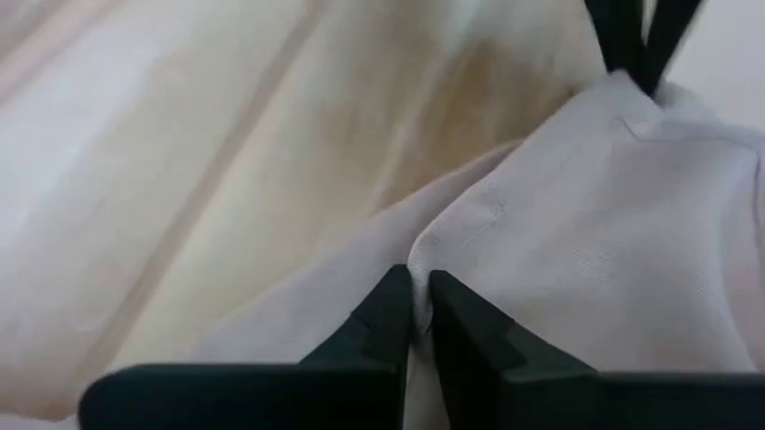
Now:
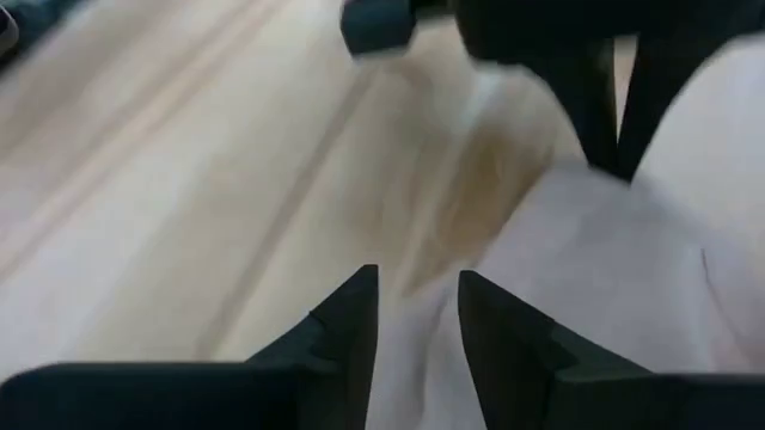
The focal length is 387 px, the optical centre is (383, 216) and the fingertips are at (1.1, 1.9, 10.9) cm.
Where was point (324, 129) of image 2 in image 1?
[292, 29]
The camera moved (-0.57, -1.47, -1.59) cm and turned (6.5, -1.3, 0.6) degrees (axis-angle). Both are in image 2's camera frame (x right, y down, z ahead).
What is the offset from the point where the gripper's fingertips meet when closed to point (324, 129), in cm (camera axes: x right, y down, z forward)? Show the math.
Same point in image 1: (292, 29)
Lens distortion: small
Corrected for the turn = (292, 29) rotated by (-6.5, 1.3, -0.6) degrees = (304, 82)
Parallax in y = 82 − 129 = -47 px
Pixels from centre = 82 − 216 = -134 px
Depth = (focal length × move down − pixels from centre × move ahead) ÷ parallax = (387 × (-1.47) − (-134) × (-1.59)) ÷ (-47) = (-568.89 − 213.06) ÷ (-47) = -781.95 ÷ (-47) = 16.6 cm
Right of the camera = (x − centre x) × depth ÷ focal length = (324 − 383) × 16.6 ÷ 387 = -2.5 cm
Down from the camera = (y − centre y) × depth ÷ focal length = (129 − 216) × 16.6 ÷ 387 = -3.7 cm
From the fingertips = (right, down, depth) − fingertips = (-2.5, -3.7, 16.6) − (1.1, 1.9, 10.9) = (-3.6, -5.6, 5.7) cm
Between the fingers? no
